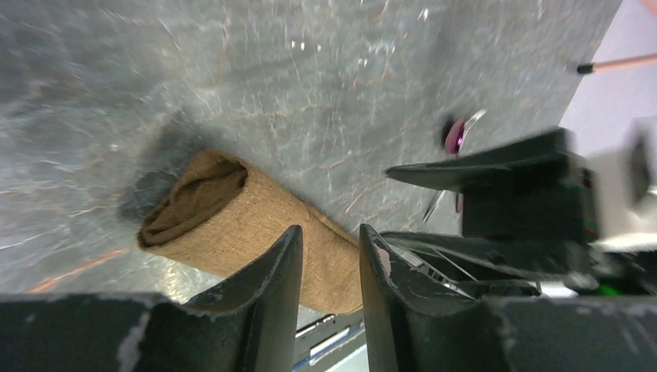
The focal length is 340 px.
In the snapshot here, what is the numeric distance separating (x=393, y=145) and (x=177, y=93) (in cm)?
21.0

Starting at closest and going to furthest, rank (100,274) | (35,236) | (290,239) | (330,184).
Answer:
1. (290,239)
2. (35,236)
3. (100,274)
4. (330,184)

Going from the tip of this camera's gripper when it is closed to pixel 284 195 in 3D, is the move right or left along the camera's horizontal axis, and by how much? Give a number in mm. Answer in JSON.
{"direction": "left", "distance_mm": 29}

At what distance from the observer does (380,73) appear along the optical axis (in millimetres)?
270

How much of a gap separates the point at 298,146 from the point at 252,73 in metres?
0.066

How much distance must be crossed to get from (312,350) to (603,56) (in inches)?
30.33

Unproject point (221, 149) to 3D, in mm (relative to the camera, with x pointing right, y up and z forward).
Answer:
(-69, 23, 206)

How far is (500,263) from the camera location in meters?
0.211

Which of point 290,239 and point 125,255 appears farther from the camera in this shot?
point 125,255

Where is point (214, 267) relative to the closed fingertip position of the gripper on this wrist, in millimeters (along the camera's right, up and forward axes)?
(-72, -31, 56)

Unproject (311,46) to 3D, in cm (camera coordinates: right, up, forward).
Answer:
(-1.5, 9.1, 21.5)

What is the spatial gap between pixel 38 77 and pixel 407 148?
0.290 m

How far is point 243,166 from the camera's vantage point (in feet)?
0.598

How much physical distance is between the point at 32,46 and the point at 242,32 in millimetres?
90

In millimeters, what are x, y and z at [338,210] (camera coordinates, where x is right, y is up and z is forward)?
(5, -22, 318)

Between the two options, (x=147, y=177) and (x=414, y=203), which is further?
(x=414, y=203)

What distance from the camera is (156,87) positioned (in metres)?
0.166

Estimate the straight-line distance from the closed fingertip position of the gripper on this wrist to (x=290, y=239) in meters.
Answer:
0.033

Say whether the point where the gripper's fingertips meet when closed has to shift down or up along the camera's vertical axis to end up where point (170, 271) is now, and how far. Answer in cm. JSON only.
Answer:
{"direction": "down", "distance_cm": 3.8}

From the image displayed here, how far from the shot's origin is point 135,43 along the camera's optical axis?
0.152 meters

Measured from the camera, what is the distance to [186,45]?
0.166 meters

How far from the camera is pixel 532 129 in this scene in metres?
0.604

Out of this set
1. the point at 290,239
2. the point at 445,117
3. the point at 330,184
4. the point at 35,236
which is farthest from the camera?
the point at 445,117

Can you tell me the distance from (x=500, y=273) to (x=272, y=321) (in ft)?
0.681

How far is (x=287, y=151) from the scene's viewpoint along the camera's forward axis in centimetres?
24.2

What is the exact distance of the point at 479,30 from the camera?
335 mm

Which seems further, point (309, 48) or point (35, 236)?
point (309, 48)
